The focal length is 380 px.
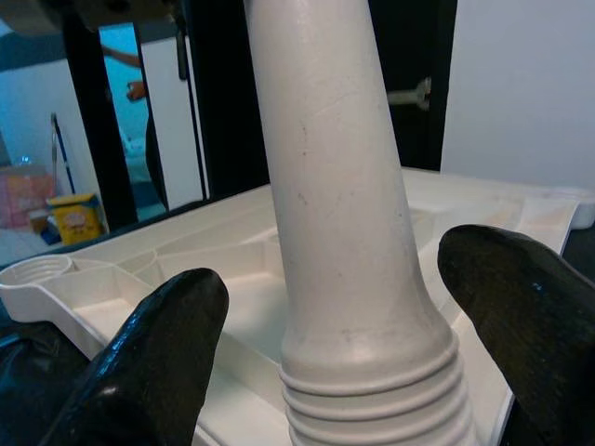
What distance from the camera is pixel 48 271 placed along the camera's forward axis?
28.3 cm

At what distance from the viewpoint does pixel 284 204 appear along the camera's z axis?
0.10 meters

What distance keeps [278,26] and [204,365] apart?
88mm

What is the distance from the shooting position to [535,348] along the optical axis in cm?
6.7

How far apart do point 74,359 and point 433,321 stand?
233 mm

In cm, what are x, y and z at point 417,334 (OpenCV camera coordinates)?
(3.0, 2.9, 9.3)

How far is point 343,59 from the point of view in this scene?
100 millimetres

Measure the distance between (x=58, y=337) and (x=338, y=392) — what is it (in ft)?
0.78

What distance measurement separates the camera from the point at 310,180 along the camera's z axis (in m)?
0.10

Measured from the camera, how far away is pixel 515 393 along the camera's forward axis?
0.08m

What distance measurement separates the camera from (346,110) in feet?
0.32

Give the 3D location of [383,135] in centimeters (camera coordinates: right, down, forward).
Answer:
(2.3, -2.3, 10.3)

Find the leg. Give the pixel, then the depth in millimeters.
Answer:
(344, 232), 98 millimeters

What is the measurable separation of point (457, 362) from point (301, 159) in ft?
0.22

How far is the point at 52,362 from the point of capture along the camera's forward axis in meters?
0.23
